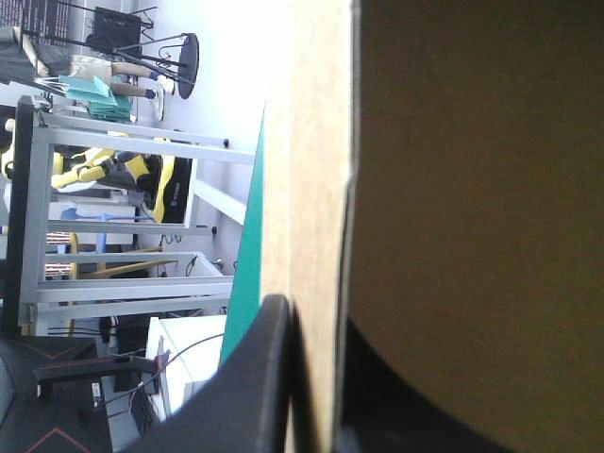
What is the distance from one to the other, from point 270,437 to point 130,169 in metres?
3.370

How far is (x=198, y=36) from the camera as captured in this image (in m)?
3.432

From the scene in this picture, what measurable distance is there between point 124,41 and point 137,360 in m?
4.082

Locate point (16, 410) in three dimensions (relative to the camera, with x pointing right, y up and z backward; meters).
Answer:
(-0.809, -0.595, -1.353)

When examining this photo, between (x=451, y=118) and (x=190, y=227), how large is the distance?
2.912m

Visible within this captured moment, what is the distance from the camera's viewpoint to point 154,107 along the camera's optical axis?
4.328 m

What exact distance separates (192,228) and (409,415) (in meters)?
2.955

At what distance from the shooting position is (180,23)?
12.801ft

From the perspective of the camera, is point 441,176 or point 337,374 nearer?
point 337,374

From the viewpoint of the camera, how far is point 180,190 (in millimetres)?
3172

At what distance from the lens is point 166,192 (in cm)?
318.0

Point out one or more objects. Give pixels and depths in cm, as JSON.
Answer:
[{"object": "board", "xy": [472, 189], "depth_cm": 14.9}]

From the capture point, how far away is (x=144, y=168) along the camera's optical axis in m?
3.298

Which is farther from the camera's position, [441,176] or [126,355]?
[126,355]

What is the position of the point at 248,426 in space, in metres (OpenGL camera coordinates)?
(-0.007, -0.030, -0.064)

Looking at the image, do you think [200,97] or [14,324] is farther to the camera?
[200,97]

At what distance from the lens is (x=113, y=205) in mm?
3510

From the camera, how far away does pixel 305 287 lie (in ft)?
0.307
